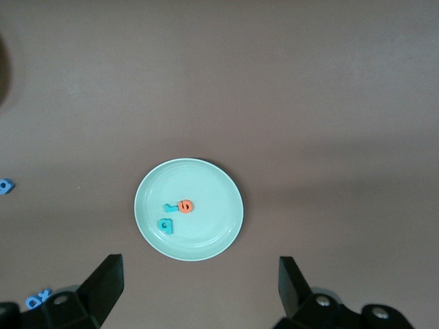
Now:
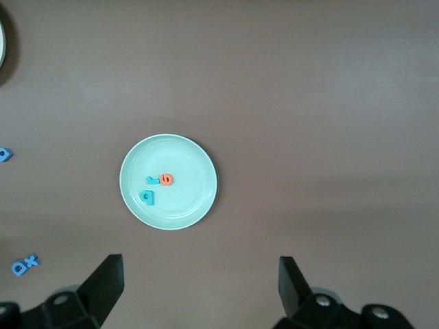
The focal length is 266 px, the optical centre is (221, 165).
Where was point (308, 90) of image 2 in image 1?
[344, 99]
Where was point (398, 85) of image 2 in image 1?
out of view
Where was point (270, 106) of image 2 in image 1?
[301, 119]
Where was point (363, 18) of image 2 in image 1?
[411, 8]
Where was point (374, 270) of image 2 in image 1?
[420, 293]
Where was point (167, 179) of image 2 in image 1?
[186, 206]
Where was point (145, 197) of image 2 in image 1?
[164, 226]
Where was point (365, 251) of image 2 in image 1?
[409, 274]
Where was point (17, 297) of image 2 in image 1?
out of view
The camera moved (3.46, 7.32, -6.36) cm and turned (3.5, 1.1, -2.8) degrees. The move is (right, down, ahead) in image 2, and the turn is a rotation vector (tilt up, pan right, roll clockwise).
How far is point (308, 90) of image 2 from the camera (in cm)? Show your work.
In image 1: (344, 99)
Lens distortion: small
Corrected for the turn = (344, 99) rotated by (-3.5, -1.1, 2.8) degrees = (339, 122)
Disparity in y = 122 - 90 = 32 px
Pixels from centre = 122 - 165 = -43 px
Depth = (focal length * move down - pixels from centre * move ahead) / disparity = (266 * 7.32 - (-43) * (-6.36)) / 32 = (1947.12 - 273.48) / 32 = 1673.64 / 32 = 52.3 cm
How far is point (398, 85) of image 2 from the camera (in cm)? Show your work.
In image 1: out of view, so can't triangulate
Depth by eye: about 51.4 cm
